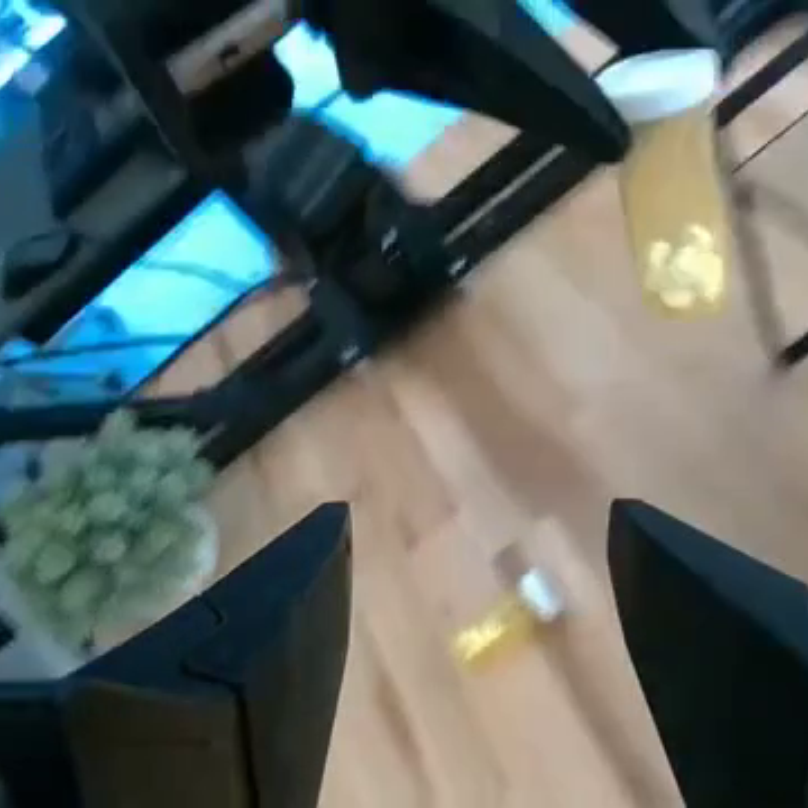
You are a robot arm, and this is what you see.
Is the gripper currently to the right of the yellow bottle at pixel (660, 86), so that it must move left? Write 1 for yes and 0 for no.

0

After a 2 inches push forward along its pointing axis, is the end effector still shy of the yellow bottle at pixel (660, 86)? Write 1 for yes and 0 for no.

1

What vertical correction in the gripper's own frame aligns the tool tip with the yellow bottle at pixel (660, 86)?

up: 2.6 inches

